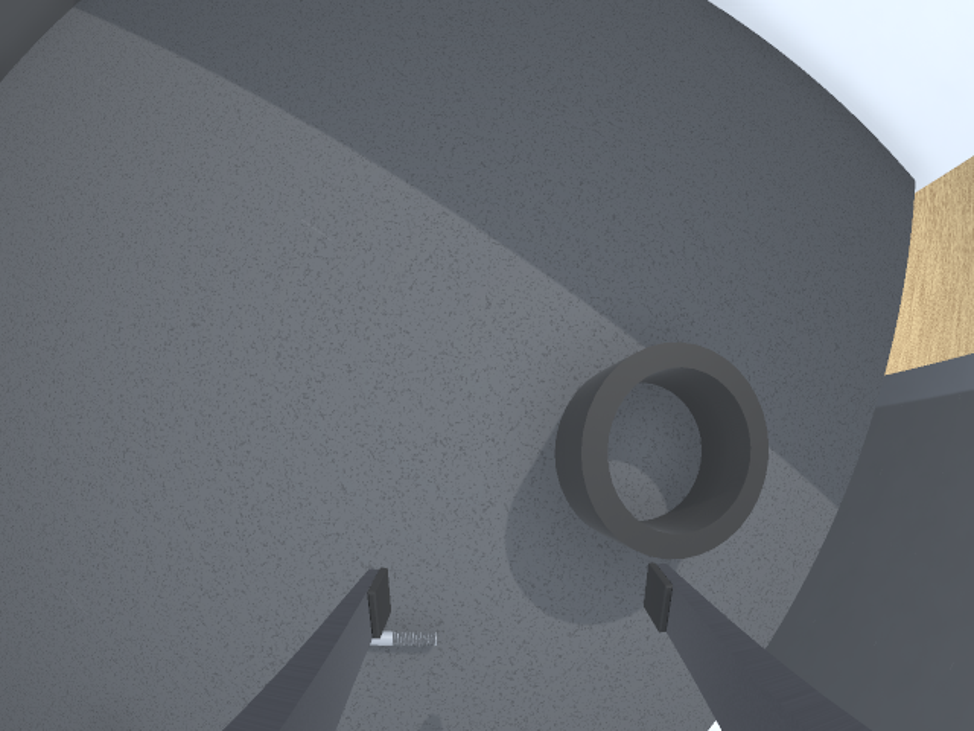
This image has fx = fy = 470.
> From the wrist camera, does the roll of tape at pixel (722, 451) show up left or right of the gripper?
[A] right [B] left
A
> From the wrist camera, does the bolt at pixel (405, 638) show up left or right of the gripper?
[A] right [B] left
B
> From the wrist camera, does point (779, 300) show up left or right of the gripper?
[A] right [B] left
A
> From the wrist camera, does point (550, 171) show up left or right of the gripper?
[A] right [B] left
A
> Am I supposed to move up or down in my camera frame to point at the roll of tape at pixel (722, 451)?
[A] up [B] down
A
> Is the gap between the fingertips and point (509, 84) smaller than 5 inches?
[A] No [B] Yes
A
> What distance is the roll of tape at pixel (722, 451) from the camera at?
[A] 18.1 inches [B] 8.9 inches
B
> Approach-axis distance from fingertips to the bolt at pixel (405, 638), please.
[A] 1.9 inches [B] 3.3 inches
B
